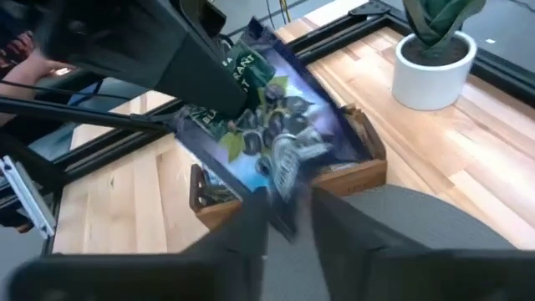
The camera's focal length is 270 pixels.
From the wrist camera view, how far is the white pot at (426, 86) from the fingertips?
~35.1 cm.
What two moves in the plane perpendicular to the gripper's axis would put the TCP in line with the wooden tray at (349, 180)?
9.2 cm right / 9.2 cm down.
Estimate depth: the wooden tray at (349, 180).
~32.8 cm.
